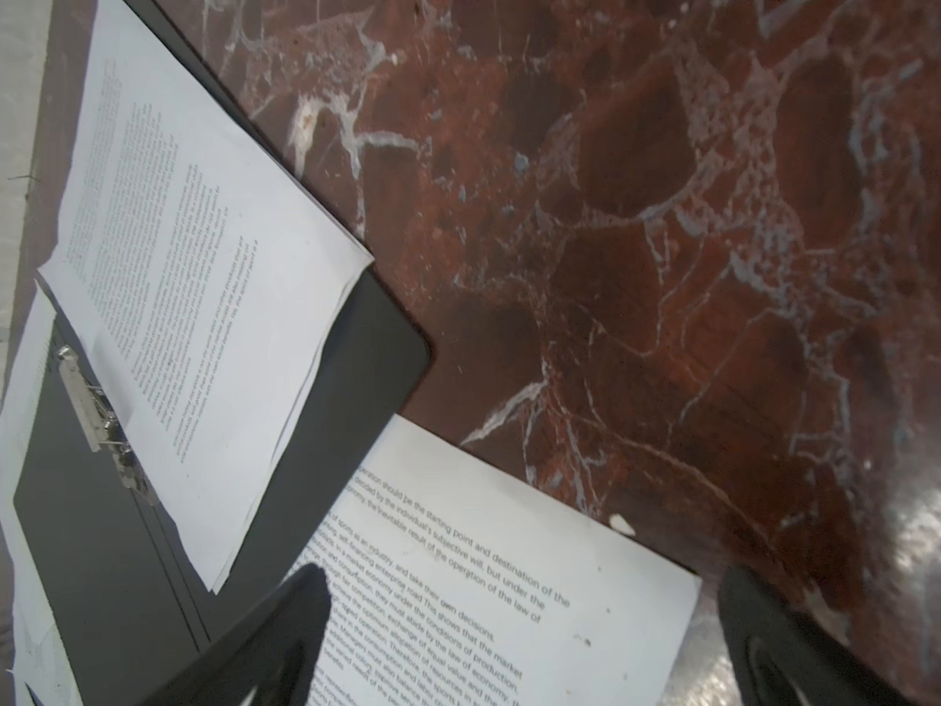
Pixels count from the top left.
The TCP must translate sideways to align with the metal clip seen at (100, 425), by 10 inches to the left.
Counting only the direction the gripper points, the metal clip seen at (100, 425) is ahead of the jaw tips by 6 inches.
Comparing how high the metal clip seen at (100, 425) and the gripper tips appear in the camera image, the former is higher.
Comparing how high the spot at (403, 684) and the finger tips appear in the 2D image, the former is lower.
